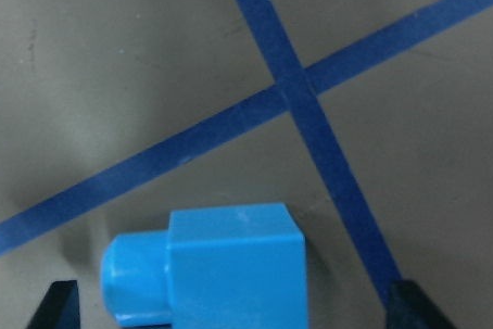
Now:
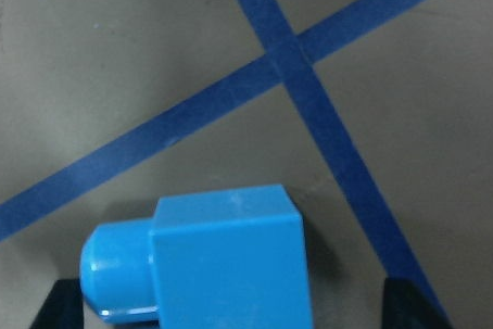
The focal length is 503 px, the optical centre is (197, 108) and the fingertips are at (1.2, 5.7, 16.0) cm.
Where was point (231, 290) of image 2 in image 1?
[239, 300]
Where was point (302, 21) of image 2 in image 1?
[310, 56]
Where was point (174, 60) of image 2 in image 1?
[191, 85]
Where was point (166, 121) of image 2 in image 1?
[182, 140]
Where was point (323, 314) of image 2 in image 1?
[314, 322]
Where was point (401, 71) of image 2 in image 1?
[396, 105]
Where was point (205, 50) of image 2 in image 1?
[221, 78]
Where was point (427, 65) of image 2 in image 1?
[420, 101]
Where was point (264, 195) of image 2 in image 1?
[268, 214]
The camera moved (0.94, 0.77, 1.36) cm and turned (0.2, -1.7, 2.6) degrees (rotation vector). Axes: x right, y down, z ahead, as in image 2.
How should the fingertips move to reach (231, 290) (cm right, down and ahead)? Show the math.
Match in image 1: (239, 300)
Lens distortion: small
Without the rotation = (239, 300) rotated by (-0.2, 1.7, -2.6) degrees = (263, 300)
Parallax in x = 263 - 231 = 32 px
Pixels from centre = 263 - 197 = 66 px
Depth = (focal length × move right - pixels from centre × move ahead) / parallax = (503 × 0.94 - 66 × 1.36) / 32 = (472.82 - 89.76) / 32 = 383.06 / 32 = 12.0 cm
Right of the camera = (x - centre x) × depth / focal length = (231 - 197) × 12.0 / 503 = 0.8 cm
Down from the camera = (y - centre y) × depth / focal length = (290 - 108) × 12.0 / 503 = 4.3 cm
From the fingertips = (right, down, depth) - fingertips = (0.8, 4.3, 12.0) - (1.2, 5.7, 16.0) = (-0.4, -1.4, -4.0) cm
Between the fingers? no
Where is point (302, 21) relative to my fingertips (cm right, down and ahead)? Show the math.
Match in image 1: (310, 56)
Lens distortion: small
Without the rotation = (310, 56) rotated by (-0.2, 1.7, -2.6) degrees = (323, 52)
Parallax in y = 52 - 21 = 31 px
Pixels from centre = 52 - 108 = -56 px
Depth = (focal length × move down - pixels from centre × move ahead) / parallax = (503 × 0.77 - (-56) × 1.36) / 31 = (387.31 - (-76.16)) / 31 = 463.47 / 31 = 15.0 cm
Right of the camera = (x - centre x) × depth / focal length = (302 - 197) × 15.0 / 503 = 3.1 cm
Down from the camera = (y - centre y) × depth / focal length = (21 - 108) × 15.0 / 503 = -2.6 cm
From the fingertips = (right, down, depth) - fingertips = (3.1, -2.6, 15.0) - (1.2, 5.7, 16.0) = (1.9, -8.3, -1.0) cm
Between the fingers? no
